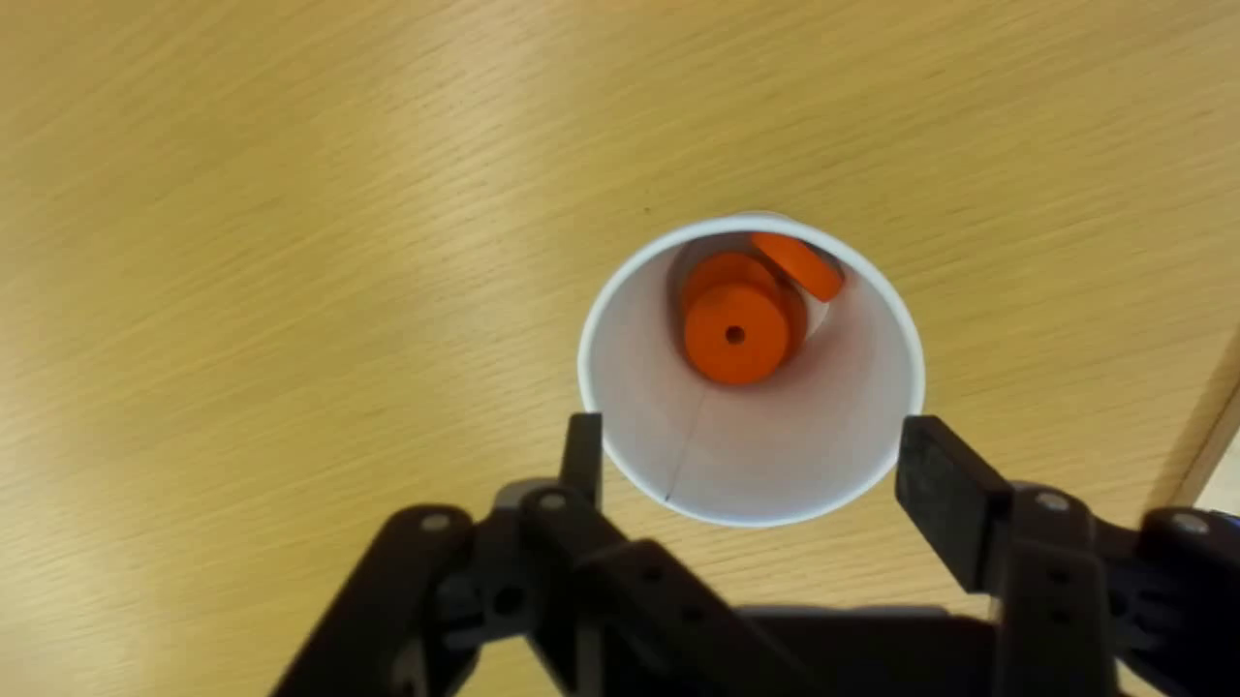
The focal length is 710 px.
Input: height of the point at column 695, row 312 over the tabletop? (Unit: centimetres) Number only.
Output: 3.6
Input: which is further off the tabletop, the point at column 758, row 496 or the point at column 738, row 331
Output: point at column 758, row 496
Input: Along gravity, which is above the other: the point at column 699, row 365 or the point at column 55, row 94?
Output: point at column 699, row 365
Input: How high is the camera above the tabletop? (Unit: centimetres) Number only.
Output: 28.5
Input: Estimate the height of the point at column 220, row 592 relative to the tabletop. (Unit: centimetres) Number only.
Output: 0.0
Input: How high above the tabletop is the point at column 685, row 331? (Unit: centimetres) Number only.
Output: 3.2
